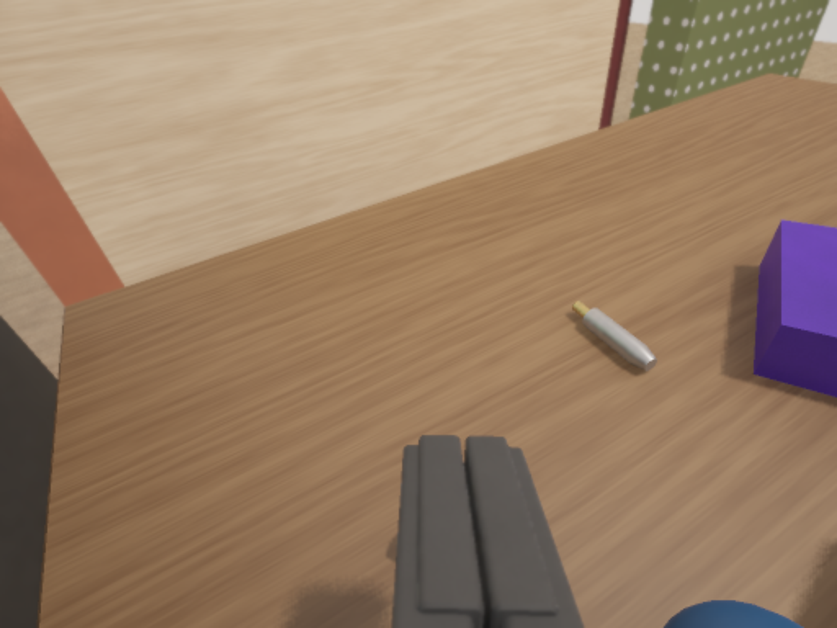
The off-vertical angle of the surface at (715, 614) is 36°.
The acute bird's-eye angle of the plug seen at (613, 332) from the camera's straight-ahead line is 21°.
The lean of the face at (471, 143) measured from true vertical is 0°.
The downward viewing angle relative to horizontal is 40°.
